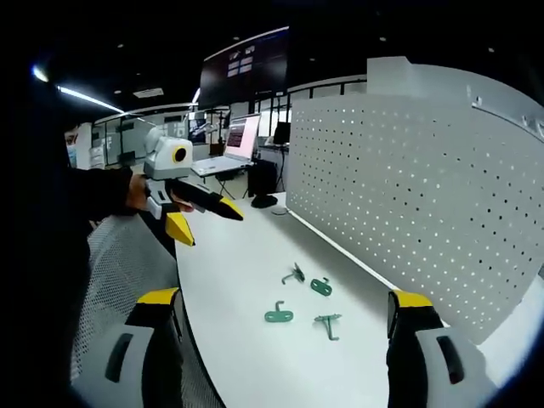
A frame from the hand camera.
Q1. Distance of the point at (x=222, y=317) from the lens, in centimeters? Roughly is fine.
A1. 24 centimeters

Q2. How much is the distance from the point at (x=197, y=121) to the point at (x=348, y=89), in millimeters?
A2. 4274 millimeters

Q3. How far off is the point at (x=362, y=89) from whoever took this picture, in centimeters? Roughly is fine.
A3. 282 centimeters

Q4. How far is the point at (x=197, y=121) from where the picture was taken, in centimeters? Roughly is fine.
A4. 456 centimeters

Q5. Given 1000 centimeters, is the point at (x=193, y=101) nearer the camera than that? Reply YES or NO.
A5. YES

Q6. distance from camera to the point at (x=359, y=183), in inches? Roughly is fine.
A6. 14 inches

